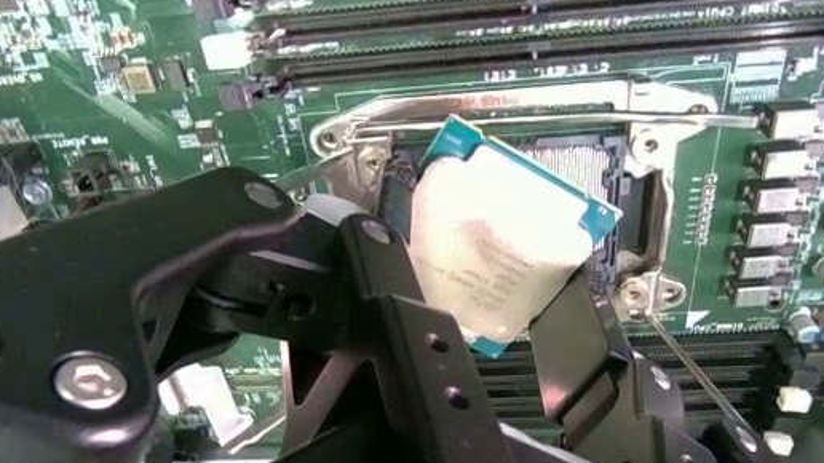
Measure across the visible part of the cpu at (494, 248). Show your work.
Actual size ≈ 4.2 cm
Edge pixels: (412, 200), (562, 288)
Size in the image = √((562 - 412)² + (288 - 200)²) = 174 px
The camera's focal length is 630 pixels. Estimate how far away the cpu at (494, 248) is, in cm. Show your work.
Distance = focal length × actual size / size in the image = 630 × 4.2 / 174 = 15.2 cm
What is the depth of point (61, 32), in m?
0.154
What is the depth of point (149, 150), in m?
0.172
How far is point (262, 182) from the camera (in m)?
0.110
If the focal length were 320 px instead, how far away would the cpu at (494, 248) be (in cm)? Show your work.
Distance = focal length × actual size / size in the image = 320 × 4.2 / 174 = 7.7 cm
